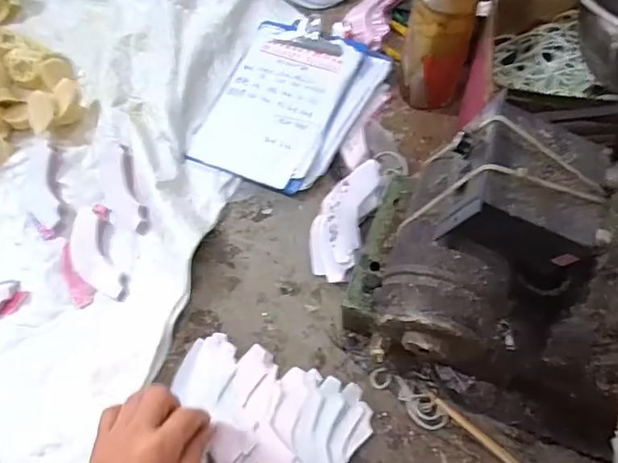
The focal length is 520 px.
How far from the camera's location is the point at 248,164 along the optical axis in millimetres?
599

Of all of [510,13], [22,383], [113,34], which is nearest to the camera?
[22,383]

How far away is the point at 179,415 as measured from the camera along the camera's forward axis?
16.05 inches

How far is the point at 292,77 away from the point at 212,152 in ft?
0.438

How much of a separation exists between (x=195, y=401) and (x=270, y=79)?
0.382m

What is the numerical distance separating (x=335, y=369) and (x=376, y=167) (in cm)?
21.5

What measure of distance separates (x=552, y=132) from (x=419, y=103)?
27.7 cm

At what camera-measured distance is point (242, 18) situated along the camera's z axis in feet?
2.254

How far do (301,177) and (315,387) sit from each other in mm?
223

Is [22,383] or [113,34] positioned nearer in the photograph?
[22,383]

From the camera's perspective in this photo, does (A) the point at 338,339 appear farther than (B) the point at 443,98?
No

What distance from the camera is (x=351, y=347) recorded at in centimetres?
50.1

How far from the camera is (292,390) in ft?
1.600

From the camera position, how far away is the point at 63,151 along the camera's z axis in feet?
2.033

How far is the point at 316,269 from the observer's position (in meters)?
0.537

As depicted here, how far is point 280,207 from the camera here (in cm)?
57.6

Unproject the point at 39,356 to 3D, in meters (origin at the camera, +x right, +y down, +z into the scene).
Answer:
(-0.267, 0.125, 0.516)

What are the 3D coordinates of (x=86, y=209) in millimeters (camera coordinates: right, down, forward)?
(-246, -25, 576)

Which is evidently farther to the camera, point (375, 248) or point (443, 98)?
point (443, 98)

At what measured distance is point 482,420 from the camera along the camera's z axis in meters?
0.468

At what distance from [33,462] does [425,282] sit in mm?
392

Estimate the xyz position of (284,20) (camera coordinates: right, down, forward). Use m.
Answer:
(-0.032, -0.279, 0.685)

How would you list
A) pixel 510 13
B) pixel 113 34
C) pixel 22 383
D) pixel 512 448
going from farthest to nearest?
1. pixel 113 34
2. pixel 510 13
3. pixel 22 383
4. pixel 512 448
